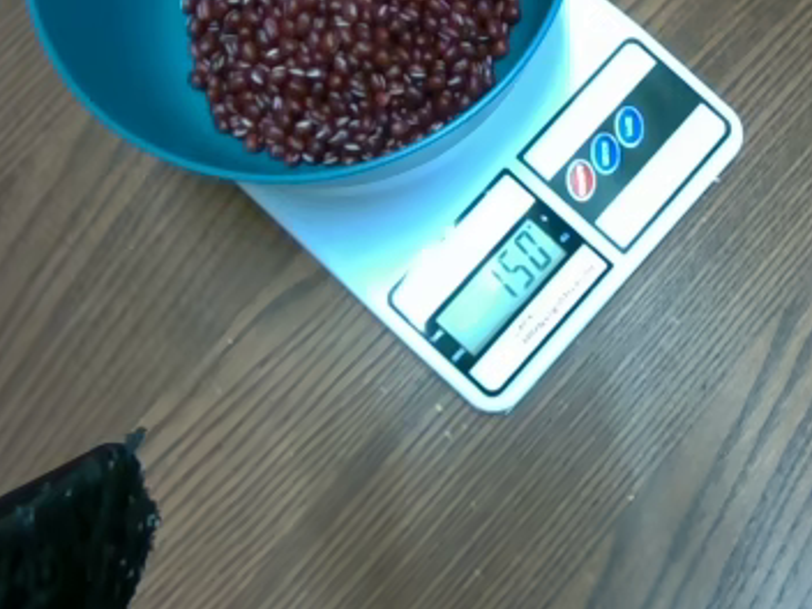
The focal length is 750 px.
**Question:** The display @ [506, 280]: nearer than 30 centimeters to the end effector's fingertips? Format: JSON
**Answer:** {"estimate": true}

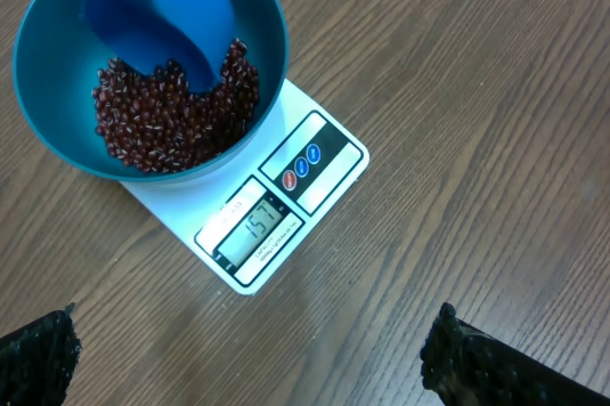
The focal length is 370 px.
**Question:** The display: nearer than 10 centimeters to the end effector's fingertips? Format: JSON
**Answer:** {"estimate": false}

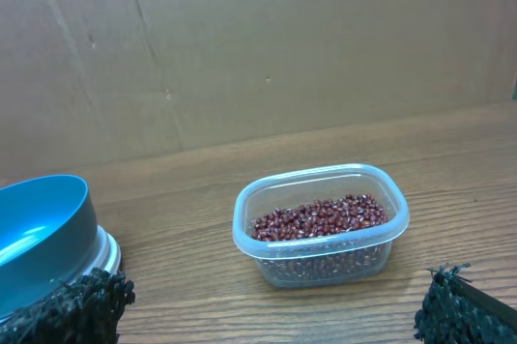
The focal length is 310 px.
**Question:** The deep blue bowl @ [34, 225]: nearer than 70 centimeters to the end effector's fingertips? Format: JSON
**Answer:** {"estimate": true}

